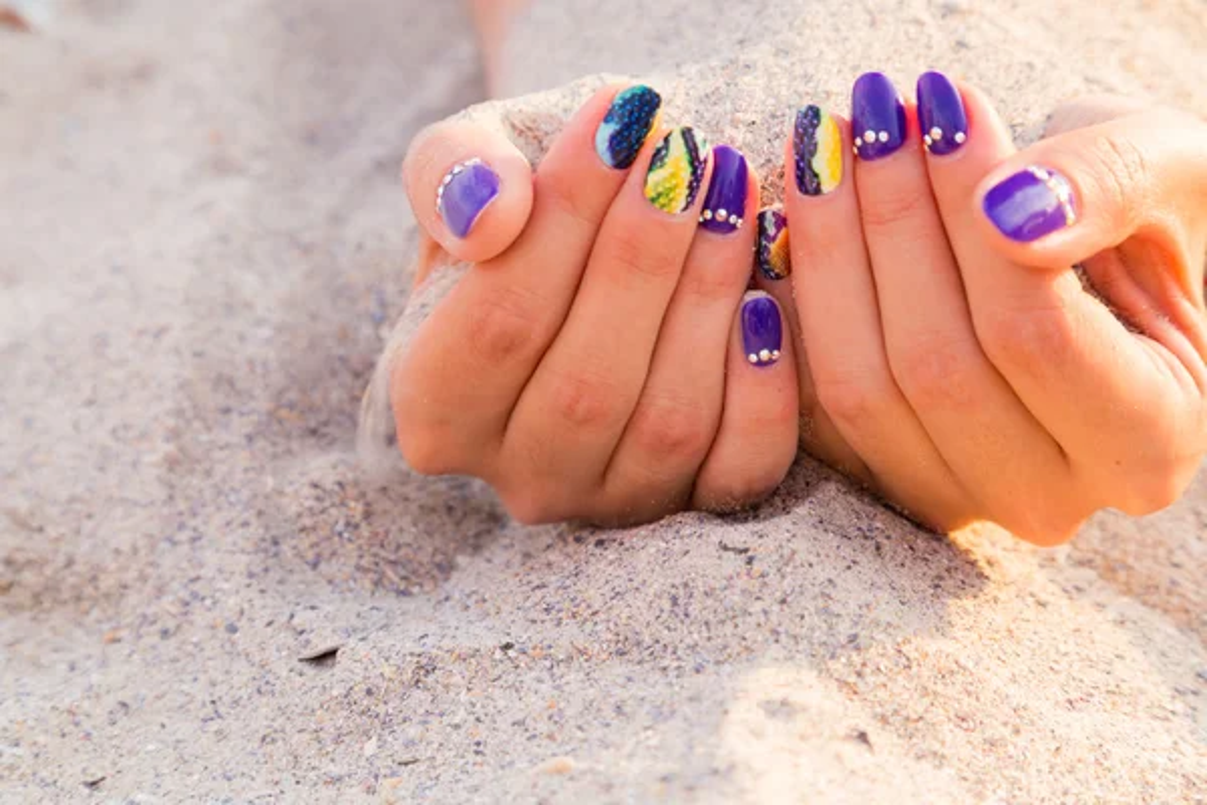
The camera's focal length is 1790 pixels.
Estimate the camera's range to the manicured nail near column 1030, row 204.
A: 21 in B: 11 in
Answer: B: 11 in
